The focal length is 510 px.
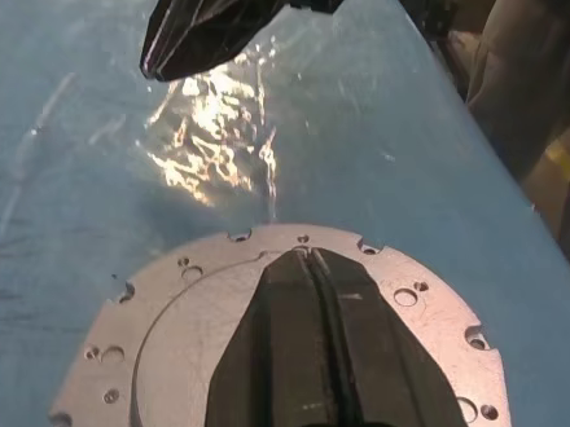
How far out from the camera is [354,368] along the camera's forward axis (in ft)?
0.214

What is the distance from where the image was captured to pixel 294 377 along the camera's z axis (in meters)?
0.064

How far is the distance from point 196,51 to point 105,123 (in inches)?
4.37

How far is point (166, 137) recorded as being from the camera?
24.4cm

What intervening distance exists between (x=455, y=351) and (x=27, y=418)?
0.375 feet

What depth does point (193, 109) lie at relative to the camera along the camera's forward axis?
0.266 m

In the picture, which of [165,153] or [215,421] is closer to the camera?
[215,421]

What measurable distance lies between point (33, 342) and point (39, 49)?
0.203 m

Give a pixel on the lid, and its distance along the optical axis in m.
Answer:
(161, 384), 0.103 m

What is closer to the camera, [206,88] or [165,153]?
[165,153]

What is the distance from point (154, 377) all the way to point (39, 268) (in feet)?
0.303

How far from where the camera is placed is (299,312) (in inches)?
2.93

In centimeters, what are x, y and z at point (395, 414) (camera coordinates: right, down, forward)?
(1.3, 2.4, 6.1)

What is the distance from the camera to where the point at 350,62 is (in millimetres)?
336

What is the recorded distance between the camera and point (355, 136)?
0.274m

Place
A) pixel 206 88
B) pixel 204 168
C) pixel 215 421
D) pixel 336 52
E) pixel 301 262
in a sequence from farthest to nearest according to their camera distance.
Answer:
pixel 336 52 → pixel 206 88 → pixel 204 168 → pixel 301 262 → pixel 215 421

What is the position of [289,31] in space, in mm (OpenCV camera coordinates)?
(3, -127, 356)

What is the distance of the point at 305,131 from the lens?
0.879 ft
